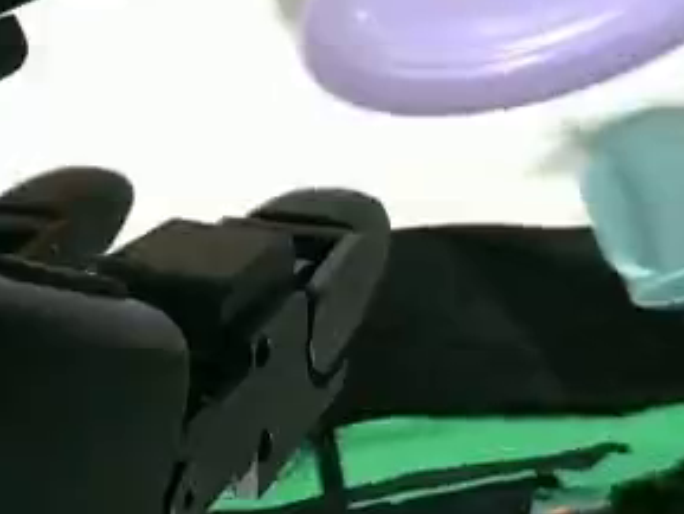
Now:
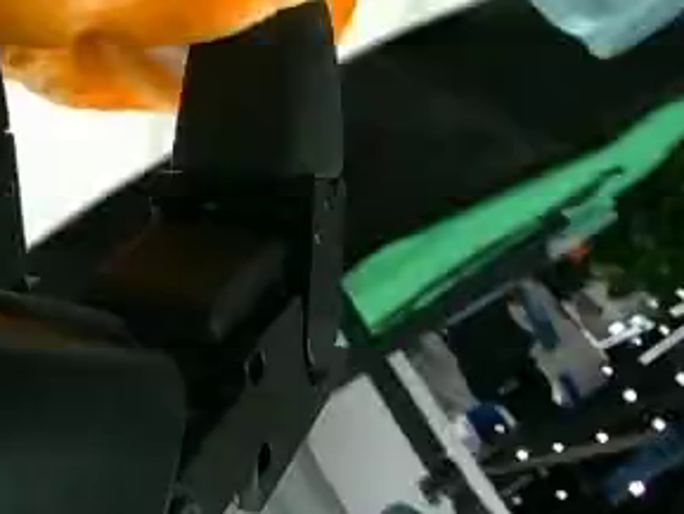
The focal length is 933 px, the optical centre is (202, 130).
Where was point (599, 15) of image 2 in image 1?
[647, 267]
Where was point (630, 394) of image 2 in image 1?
out of view
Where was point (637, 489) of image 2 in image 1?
out of view
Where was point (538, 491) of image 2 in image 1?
out of view
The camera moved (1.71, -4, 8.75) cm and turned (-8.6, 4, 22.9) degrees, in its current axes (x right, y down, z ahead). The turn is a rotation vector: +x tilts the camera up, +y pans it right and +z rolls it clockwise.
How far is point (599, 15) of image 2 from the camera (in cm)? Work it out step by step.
Same point in image 1: (647, 267)
Lens distortion: small
Without the rotation = (647, 267) rotated by (8.6, -4, -22.9) degrees = (563, -38)
Parallax in y = -38 - 15 = -53 px
Pixels from centre = -38 - 130 = -168 px
Depth = (focal length * move down - pixels from centre * move ahead) / parallax = (933 * (-4) - (-168) * 8.75) / (-53) = (-3732 - (-1470)) / (-53) = -2262 / (-53) = 42.7 cm
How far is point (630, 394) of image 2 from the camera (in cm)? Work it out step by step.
Same point in image 1: out of view, so can't triangulate
Depth ≈ 473.5 cm
